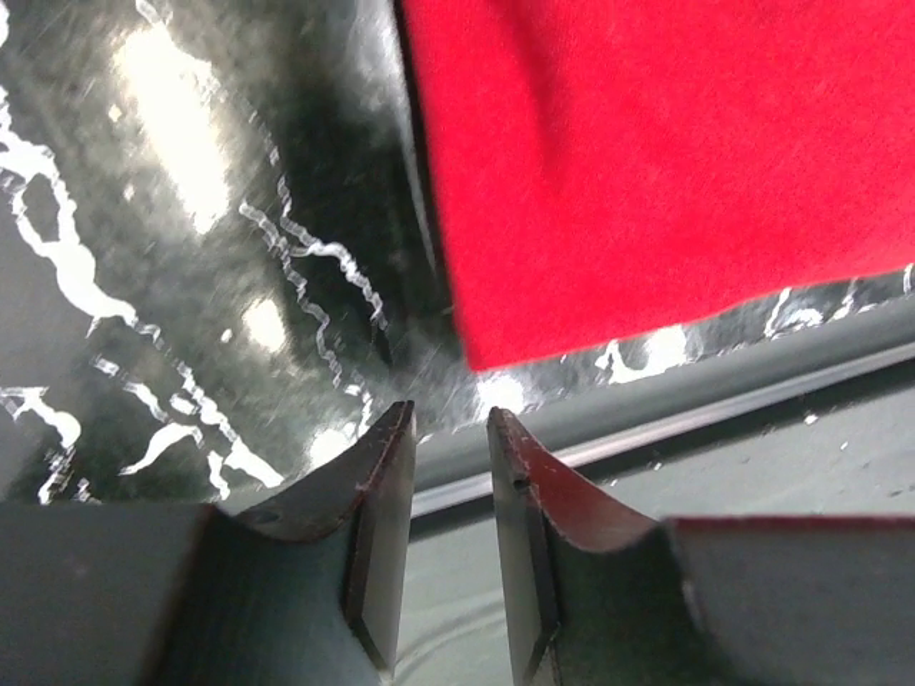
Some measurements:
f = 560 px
The distance from the fingertips to the red cloth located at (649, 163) is 0.079 m.
